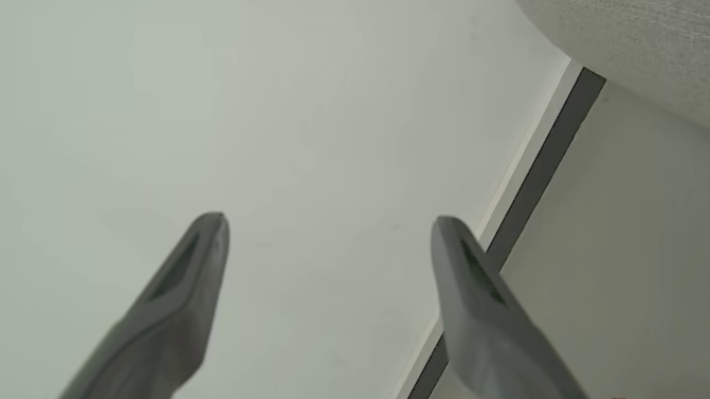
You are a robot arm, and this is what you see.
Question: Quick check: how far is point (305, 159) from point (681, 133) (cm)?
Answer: About 45.7 cm

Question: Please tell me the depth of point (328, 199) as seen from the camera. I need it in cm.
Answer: About 74.0 cm

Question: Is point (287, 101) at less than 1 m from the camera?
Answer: Yes

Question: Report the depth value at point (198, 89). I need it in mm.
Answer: About 632 mm

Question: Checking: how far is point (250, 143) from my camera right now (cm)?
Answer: About 67.9 cm

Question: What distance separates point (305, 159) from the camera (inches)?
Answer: About 27.7 in

